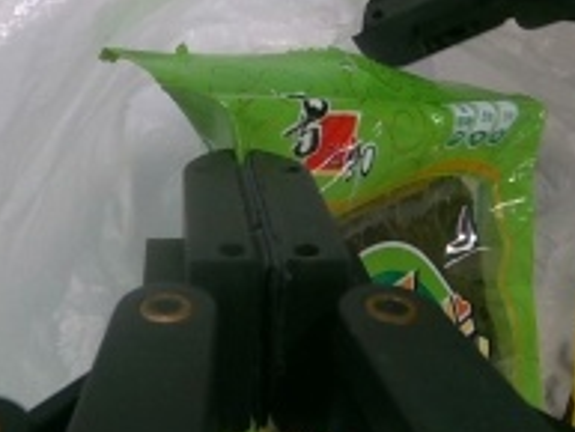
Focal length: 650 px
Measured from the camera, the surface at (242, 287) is 0.079m away.
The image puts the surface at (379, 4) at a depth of 0.190m.
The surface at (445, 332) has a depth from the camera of 0.071m.
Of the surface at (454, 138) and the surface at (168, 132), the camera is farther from the surface at (168, 132).
